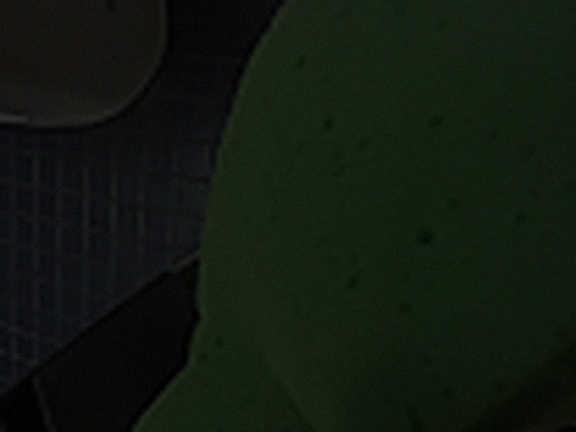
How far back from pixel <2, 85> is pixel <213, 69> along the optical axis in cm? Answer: 10.1 cm
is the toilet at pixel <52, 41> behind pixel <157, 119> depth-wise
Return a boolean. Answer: False
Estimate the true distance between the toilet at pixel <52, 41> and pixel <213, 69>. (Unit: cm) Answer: 18.7 cm
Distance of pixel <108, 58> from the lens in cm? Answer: 57.8 cm
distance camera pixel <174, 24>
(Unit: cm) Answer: 62.9 cm
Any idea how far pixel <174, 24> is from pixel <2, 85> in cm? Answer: 22.2 cm
